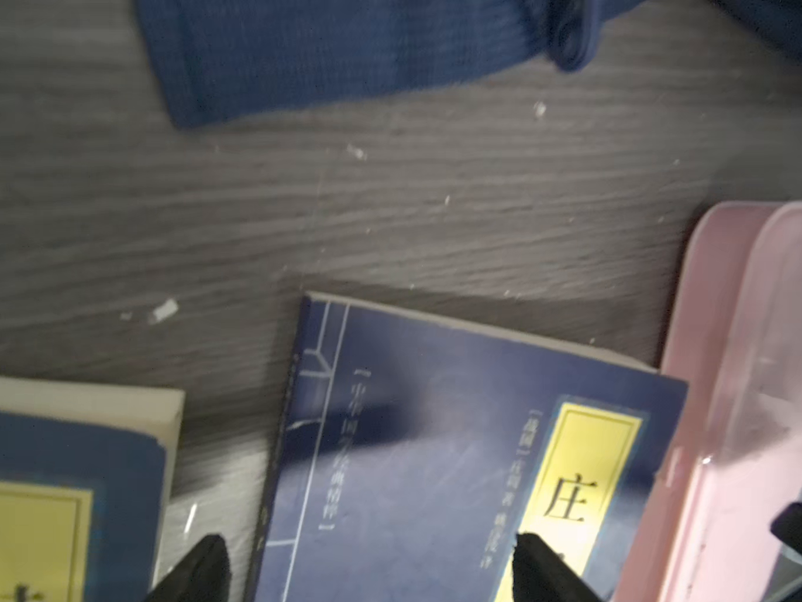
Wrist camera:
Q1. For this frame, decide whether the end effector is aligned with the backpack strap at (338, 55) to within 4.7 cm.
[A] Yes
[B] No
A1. B

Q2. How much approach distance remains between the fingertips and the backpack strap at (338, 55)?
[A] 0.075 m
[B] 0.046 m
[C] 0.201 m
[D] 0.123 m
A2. B

